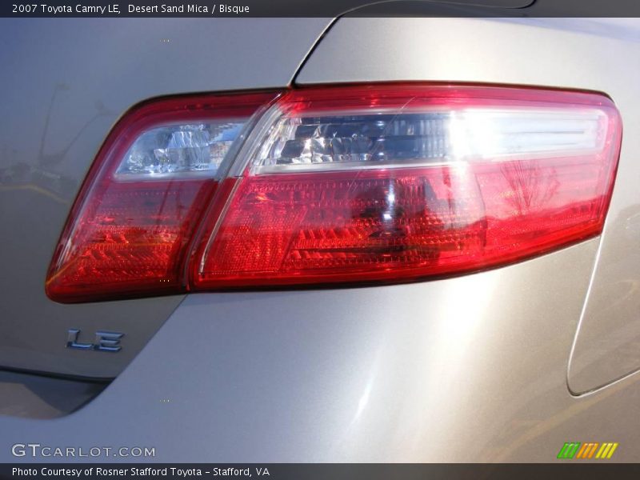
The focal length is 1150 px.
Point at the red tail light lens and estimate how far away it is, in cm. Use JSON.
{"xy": [339, 188], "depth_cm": 104.7}
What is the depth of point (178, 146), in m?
1.07
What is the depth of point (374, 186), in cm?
104.4
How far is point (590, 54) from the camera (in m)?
1.11
